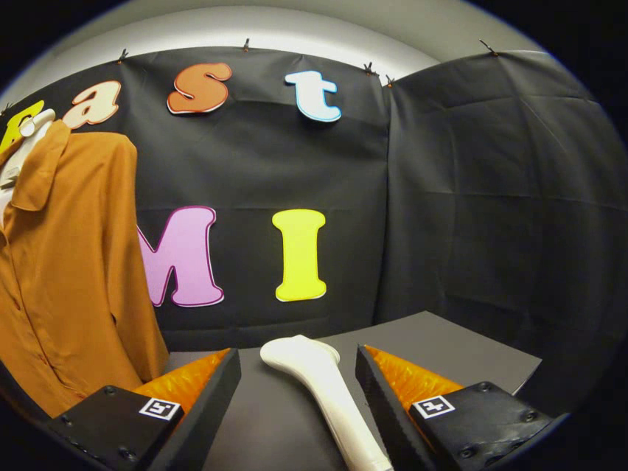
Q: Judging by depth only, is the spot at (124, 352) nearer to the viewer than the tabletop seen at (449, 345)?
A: yes
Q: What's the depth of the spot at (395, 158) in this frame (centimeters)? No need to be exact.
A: 89
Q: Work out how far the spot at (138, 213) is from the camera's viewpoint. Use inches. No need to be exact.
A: 21
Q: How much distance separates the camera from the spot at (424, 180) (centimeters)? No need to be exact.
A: 82
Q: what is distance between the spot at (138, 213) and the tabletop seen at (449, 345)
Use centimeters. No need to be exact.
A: 79
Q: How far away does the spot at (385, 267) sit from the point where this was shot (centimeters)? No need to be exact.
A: 92
